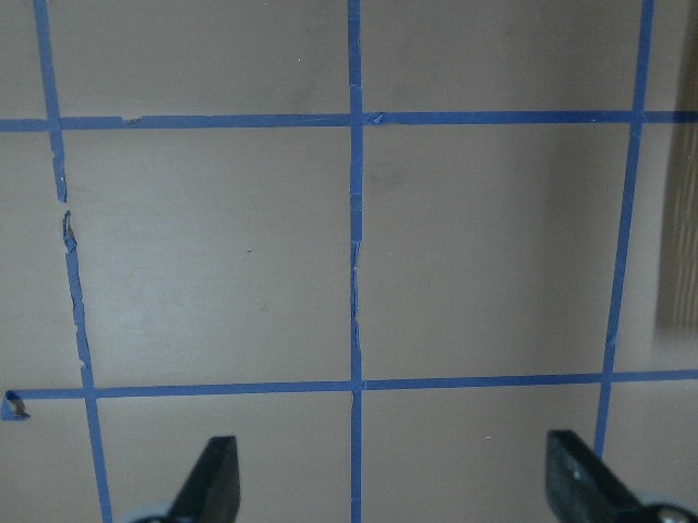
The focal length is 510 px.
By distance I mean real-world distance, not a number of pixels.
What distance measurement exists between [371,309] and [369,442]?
136 mm

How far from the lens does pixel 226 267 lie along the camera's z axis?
1.457 ft

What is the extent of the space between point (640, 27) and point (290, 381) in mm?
425

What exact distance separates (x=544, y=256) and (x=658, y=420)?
21.2cm

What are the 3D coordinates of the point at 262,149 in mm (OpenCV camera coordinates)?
(-74, -93, 422)

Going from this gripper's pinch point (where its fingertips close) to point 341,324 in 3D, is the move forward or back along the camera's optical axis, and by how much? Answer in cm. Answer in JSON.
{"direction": "forward", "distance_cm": 30.1}

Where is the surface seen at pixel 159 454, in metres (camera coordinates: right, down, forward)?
(-0.183, 0.185, 0.485)

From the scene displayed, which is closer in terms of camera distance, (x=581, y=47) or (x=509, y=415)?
(x=581, y=47)

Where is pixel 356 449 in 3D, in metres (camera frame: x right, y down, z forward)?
(0.005, 0.183, 0.492)

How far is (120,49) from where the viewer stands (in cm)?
39.9

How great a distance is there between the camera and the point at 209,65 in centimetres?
40.4

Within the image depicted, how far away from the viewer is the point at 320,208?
43.5cm

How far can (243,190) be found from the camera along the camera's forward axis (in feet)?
1.407

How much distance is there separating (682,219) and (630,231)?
0.154 feet

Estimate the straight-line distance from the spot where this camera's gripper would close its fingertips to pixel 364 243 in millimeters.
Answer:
293

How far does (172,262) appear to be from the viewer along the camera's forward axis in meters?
0.441

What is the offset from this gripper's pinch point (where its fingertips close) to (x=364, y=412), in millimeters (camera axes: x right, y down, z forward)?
(1, 86, 323)

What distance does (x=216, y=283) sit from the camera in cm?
44.7

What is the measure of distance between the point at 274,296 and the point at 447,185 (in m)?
0.180

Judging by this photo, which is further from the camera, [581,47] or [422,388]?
[422,388]

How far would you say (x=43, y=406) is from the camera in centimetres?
46.8

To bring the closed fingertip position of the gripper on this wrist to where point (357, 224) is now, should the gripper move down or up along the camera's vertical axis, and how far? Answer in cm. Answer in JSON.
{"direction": "up", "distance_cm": 8.9}

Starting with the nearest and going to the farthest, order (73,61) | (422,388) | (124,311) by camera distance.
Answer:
1. (73,61)
2. (124,311)
3. (422,388)

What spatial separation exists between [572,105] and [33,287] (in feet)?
1.597

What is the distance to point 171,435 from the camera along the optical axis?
18.92 inches

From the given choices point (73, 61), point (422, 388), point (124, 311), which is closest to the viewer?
point (73, 61)
